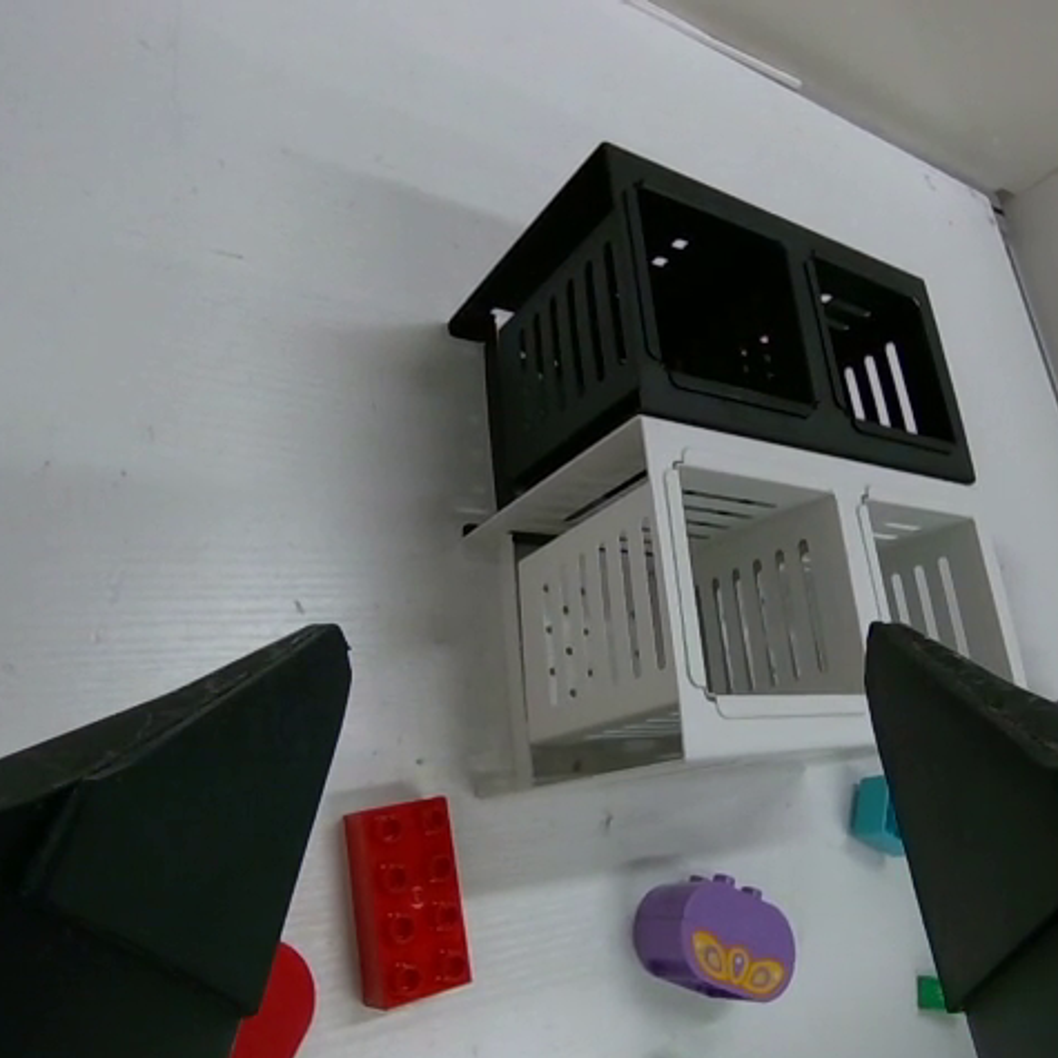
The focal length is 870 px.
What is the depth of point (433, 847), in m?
0.304
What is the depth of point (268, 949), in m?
0.119
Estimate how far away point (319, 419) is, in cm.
35.1
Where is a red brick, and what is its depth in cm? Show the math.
Pixel: (402, 898)
Edges: (392, 804), (419, 998)
Span in the image = √((419 − 392)² + (998 − 804)²) = 196 px
Physical span ≈ 6.3 cm
Depth = focal length × physical span / span in the image = 870 × 6.3 / 196 = 28.0 cm
